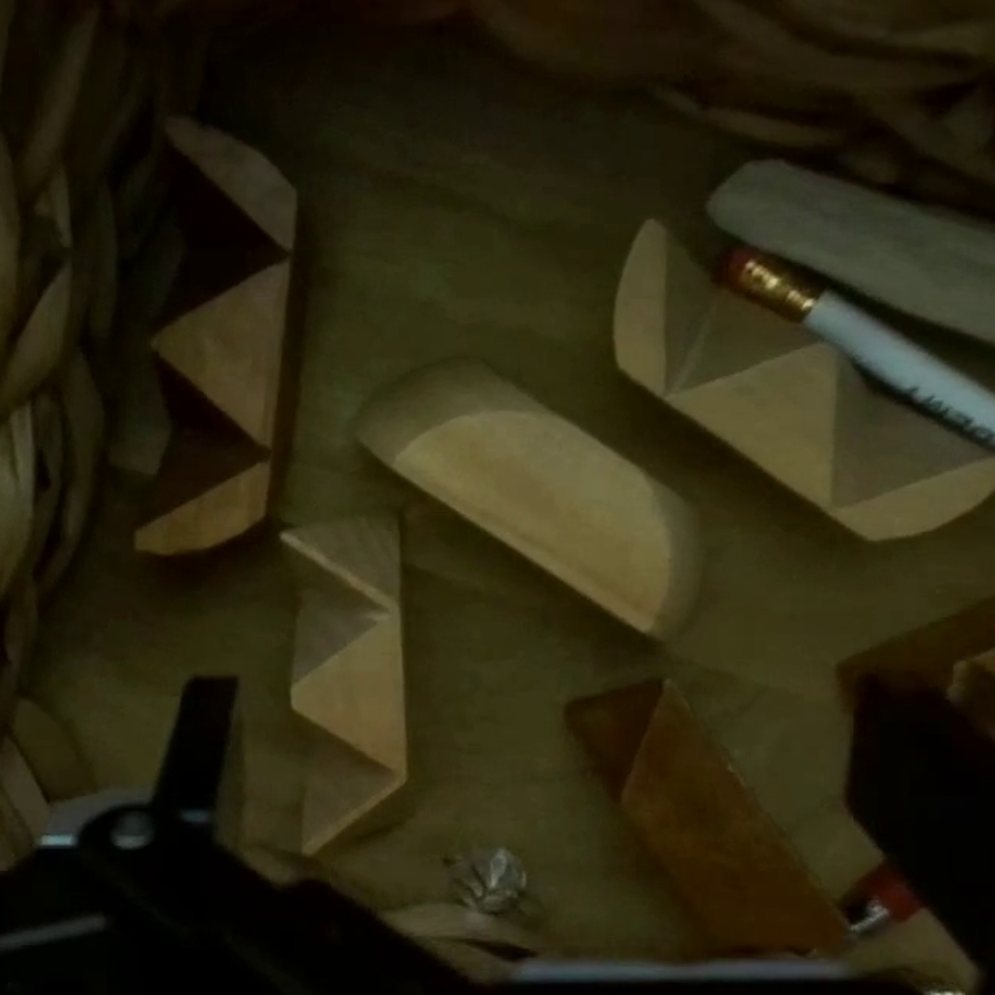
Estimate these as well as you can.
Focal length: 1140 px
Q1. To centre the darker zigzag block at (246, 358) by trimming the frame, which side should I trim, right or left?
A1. right

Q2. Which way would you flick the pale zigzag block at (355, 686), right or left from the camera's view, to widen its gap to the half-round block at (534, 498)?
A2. left

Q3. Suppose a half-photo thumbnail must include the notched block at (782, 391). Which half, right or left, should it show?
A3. right

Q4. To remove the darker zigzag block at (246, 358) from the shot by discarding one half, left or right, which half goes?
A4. left

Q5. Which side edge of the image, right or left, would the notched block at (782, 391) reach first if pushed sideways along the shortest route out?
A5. right

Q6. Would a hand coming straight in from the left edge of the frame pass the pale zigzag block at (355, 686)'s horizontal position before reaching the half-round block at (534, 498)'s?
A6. yes

